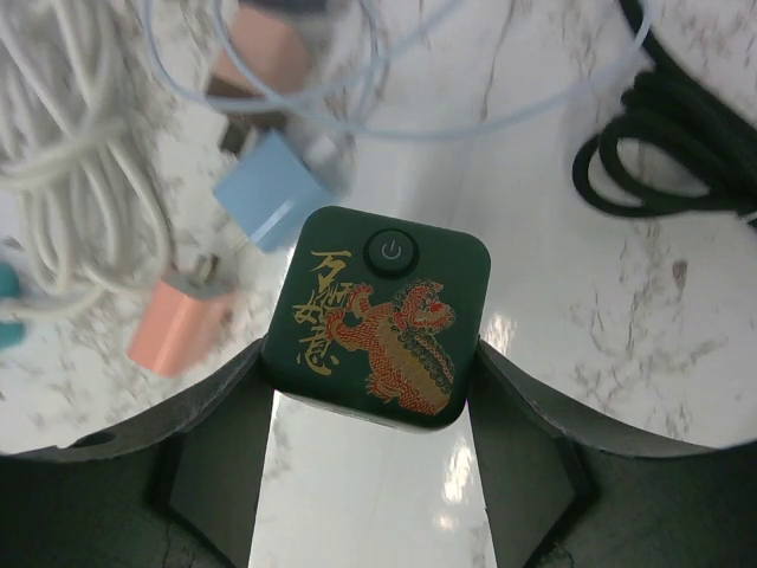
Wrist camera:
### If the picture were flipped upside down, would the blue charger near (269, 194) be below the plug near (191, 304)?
Yes

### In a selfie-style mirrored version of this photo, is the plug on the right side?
Yes

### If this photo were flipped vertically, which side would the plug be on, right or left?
Left

